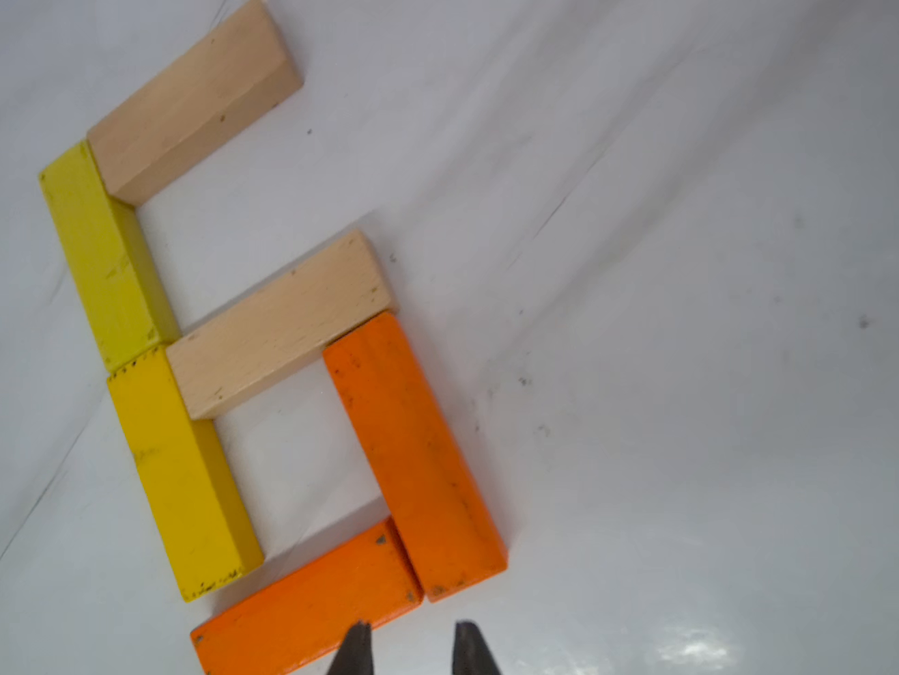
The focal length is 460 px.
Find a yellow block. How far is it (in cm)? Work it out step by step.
Pixel: (125, 302)
Opposite edges: (67, 151), (144, 352)
Size in pixels = sqrt((144 - 67)**2 + (352 - 151)**2) = 215 px
Real size ~ 8.8 cm
Distance from the camera = focal length * real size / size in pixels = 460 * 8.8 / 215 = 18.8 cm
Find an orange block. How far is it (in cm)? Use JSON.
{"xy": [284, 627], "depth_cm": 16.3}
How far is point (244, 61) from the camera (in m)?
0.172
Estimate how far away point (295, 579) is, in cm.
16.2
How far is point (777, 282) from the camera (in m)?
0.142
